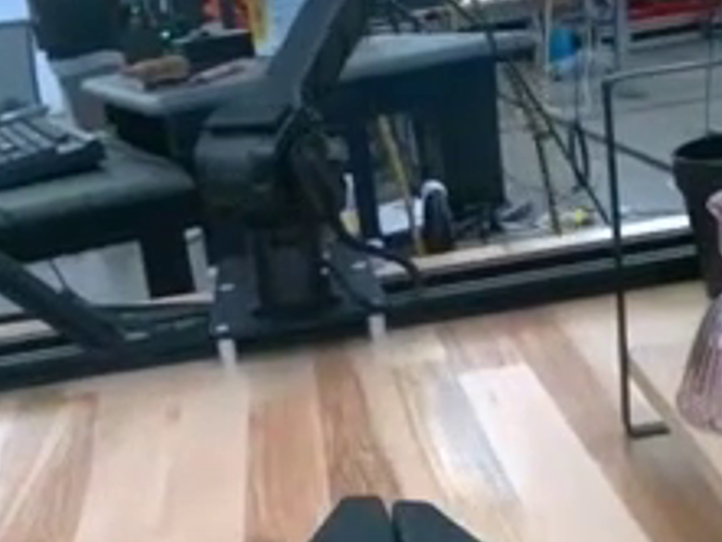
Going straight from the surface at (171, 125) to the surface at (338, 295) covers 482 millimeters.
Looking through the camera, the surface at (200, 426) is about 644 millimeters away.
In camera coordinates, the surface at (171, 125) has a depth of 1180 millimeters.
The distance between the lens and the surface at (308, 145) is 751 millimeters.
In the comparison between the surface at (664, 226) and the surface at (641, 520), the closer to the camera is the surface at (641, 520).
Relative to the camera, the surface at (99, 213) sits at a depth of 1139 millimeters.
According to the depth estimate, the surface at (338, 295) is 777 millimeters from the camera.
